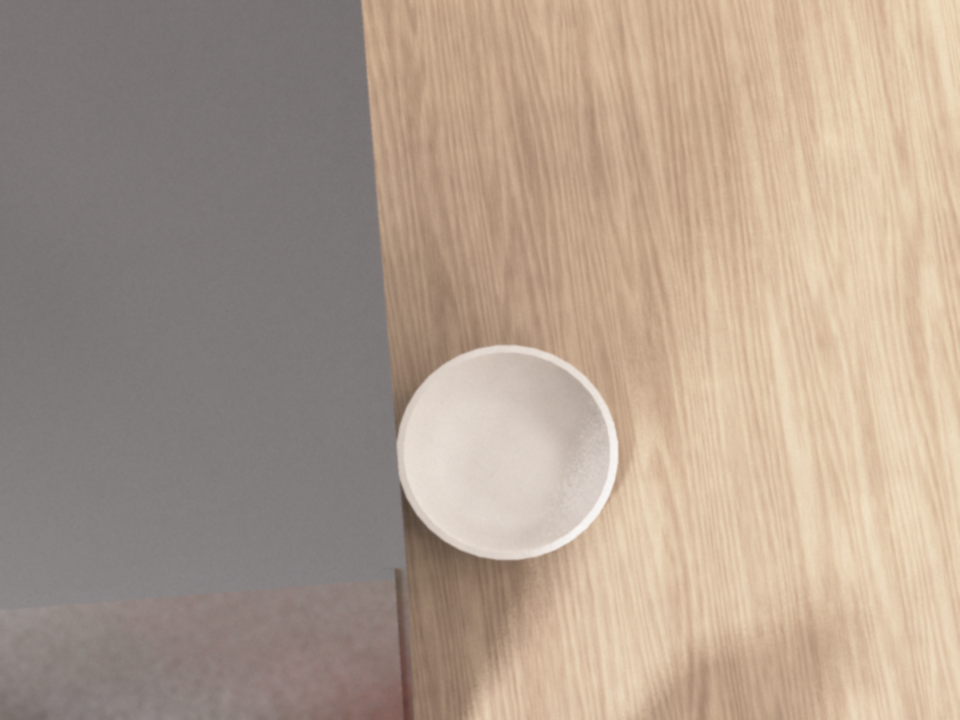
### Which is the more distant of pixel column 469, row 459 and pixel column 326, row 714?
Pixel column 469, row 459

### Please verify whether the lens is less than 8 feet from the bowl located at column 507, row 452.
Yes

### How far away from the viewer does pixel column 420, row 463 sit (feet)?
6.0 feet

### For this photo, is pixel column 569, row 436 or pixel column 127, row 597 closer to the camera?
Pixel column 127, row 597

### What's the range from the camera to pixel column 721, row 152 (feet)?
6.2 feet

### Is pixel column 166, row 433 in excess of 2.3 feet from the lens?
Yes

